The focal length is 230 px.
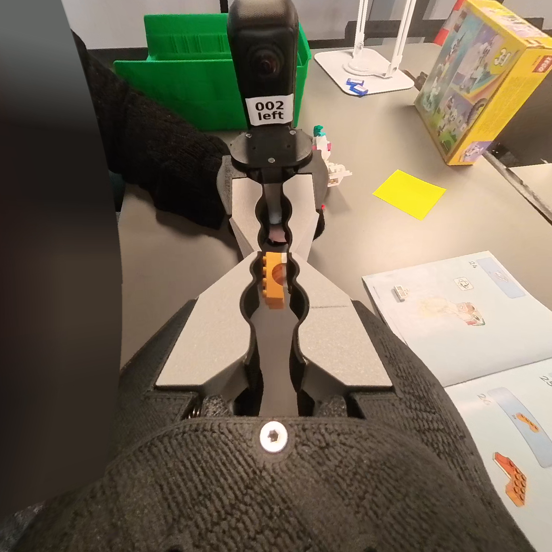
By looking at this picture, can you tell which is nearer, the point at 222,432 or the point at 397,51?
the point at 222,432

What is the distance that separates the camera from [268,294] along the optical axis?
133 millimetres

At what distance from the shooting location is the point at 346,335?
0.079 meters

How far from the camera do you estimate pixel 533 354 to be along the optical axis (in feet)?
0.739

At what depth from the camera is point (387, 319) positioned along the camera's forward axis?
242 mm

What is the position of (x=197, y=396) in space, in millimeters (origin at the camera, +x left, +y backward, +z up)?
(21, -62, -32)

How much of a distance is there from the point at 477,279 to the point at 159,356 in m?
0.336

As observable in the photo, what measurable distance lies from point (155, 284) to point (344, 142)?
0.383m

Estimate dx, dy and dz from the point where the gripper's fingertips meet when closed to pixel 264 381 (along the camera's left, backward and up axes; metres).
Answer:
(0.010, -0.063, -0.113)

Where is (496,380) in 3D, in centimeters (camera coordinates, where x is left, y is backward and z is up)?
(-20.3, -21.4, -9.6)

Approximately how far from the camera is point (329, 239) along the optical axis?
0.987 ft

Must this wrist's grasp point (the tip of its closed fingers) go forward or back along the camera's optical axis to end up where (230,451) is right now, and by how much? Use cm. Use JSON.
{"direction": "back", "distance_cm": 10.5}

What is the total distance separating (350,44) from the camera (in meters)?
1.247

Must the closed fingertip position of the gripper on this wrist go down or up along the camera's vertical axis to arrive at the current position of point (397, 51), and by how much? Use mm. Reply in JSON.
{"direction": "up", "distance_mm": 448}

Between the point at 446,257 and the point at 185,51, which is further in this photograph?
the point at 185,51

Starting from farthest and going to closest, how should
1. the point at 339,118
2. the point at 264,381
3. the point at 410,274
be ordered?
the point at 339,118 > the point at 410,274 > the point at 264,381

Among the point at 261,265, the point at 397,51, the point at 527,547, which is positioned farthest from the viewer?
the point at 397,51

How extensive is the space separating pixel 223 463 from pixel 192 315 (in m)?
0.052

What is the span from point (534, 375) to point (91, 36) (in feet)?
11.007

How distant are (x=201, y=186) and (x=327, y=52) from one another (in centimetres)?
59.4

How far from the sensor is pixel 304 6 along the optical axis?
6.800 feet

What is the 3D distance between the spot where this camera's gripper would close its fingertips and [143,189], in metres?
0.295

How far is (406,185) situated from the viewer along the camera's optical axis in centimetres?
35.3

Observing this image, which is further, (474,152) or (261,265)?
(474,152)

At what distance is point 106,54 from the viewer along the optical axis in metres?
2.099

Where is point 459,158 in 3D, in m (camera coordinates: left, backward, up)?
(-0.291, -0.366, 0.186)

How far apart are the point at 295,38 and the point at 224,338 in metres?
0.187
